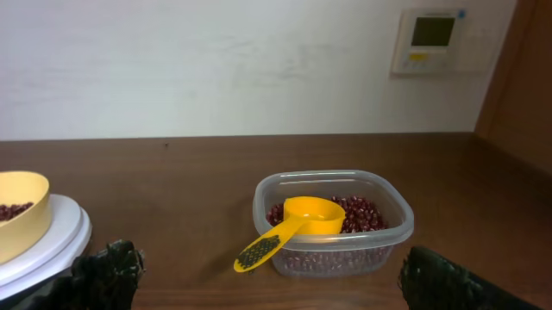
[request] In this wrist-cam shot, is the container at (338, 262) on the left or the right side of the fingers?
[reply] right
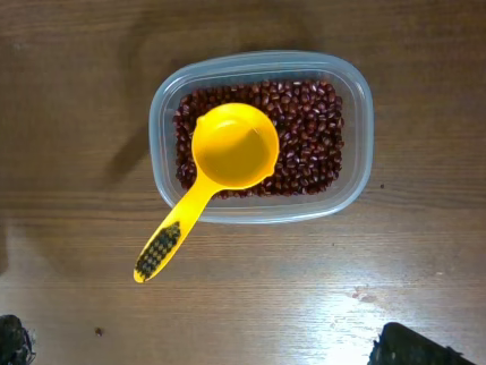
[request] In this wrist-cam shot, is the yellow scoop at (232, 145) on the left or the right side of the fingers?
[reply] right
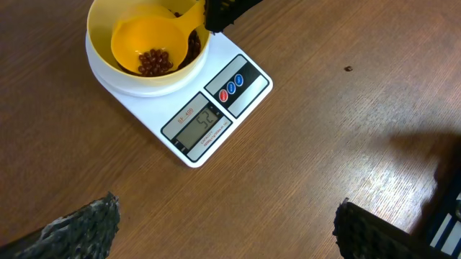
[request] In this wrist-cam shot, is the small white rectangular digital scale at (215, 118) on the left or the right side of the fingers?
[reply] left
